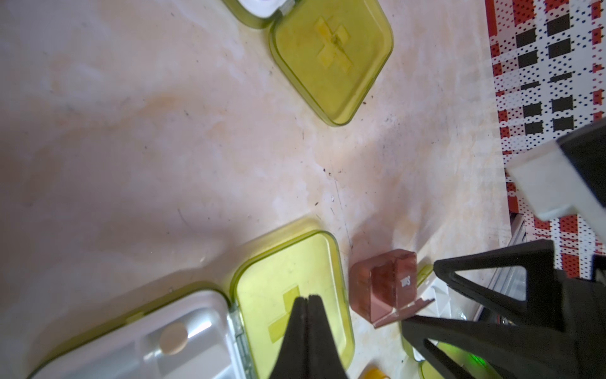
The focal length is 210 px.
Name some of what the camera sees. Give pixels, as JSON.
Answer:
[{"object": "green lid", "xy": [288, 295]}]

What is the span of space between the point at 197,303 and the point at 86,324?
0.040 metres

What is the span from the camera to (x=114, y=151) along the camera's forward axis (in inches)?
3.39

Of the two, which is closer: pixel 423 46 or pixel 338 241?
pixel 338 241

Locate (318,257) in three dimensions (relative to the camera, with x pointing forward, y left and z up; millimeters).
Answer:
(145, -10, -45)

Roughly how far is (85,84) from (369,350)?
0.240 metres

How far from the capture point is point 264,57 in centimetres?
12.0

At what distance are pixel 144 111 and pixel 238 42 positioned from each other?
0.186ft

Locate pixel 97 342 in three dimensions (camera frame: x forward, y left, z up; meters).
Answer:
(0.076, 0.075, -0.052)

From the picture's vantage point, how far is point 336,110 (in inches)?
5.91

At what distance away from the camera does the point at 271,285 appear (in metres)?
0.125

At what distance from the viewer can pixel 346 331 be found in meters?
0.159

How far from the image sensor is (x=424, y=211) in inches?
8.80

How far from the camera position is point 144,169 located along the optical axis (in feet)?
0.302

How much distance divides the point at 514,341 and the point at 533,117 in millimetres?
443

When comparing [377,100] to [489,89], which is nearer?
[377,100]

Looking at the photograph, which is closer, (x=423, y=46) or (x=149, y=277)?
(x=149, y=277)

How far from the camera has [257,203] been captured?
0.397 feet
